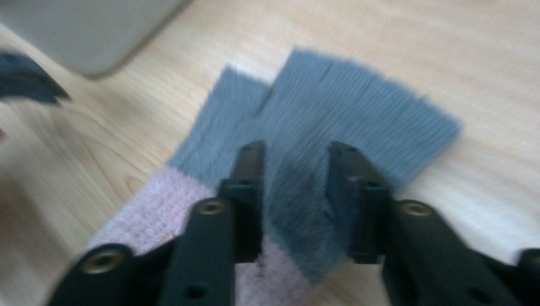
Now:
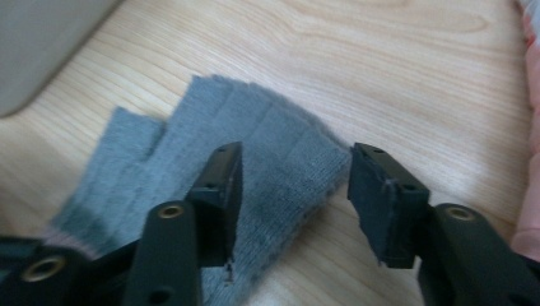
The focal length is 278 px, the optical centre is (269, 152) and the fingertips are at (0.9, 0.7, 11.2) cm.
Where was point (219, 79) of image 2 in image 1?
[315, 55]
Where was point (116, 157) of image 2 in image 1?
[227, 112]
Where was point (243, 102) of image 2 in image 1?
[345, 74]
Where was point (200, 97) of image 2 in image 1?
[301, 68]
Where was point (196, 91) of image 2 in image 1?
[296, 63]
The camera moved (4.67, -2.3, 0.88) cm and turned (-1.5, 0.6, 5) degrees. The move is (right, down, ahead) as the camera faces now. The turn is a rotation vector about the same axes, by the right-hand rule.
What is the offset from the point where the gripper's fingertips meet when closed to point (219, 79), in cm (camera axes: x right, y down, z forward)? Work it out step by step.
Same point in image 1: (315, 55)
Lens distortion: small
Without the rotation = (315, 55) rotated by (1.5, -0.6, -5) degrees = (303, 43)
Disparity in x = 303 - 219 = 84 px
Pixels from centre = 303 - 269 = 34 px
Depth = (focal length * move right - pixels from centre * move ahead) / disparity = (278 * 4.67 - 34 * 0.88) / 84 = (1298.26 - 29.92) / 84 = 1268.34 / 84 = 15.1 cm
Right of the camera = (x - centre x) * depth / focal length = (219 - 269) * 15.1 / 278 = -2.7 cm
Down from the camera = (y - centre y) * depth / focal length = (79 - 152) * 15.1 / 278 = -4.0 cm
From the fingertips = (right, down, depth) - fingertips = (-2.7, -4.0, 15.1) - (0.9, 0.7, 11.2) = (-3.6, -4.7, 3.9) cm
Would closing now pinch that exact spot? no
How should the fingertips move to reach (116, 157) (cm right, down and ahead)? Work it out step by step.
Same point in image 1: (227, 112)
Lens distortion: small
Without the rotation = (227, 112) rotated by (1.5, -0.6, -5) degrees = (220, 108)
Disparity in x = 220 - 116 = 104 px
Pixels from centre = 220 - 269 = -49 px
Depth = (focal length * move right - pixels from centre * move ahead) / disparity = (278 * 4.67 - (-49) * 0.88) / 104 = (1298.26 - (-43.12)) / 104 = 1341.38 / 104 = 12.9 cm
Right of the camera = (x - centre x) * depth / focal length = (116 - 269) * 12.9 / 278 = -7.1 cm
Down from the camera = (y - centre y) * depth / focal length = (157 - 152) * 12.9 / 278 = 0.2 cm
From the fingertips = (right, down, depth) - fingertips = (-7.1, 0.2, 12.9) - (0.9, 0.7, 11.2) = (-8.0, -0.5, 1.7) cm
Would closing now pinch that exact spot? no
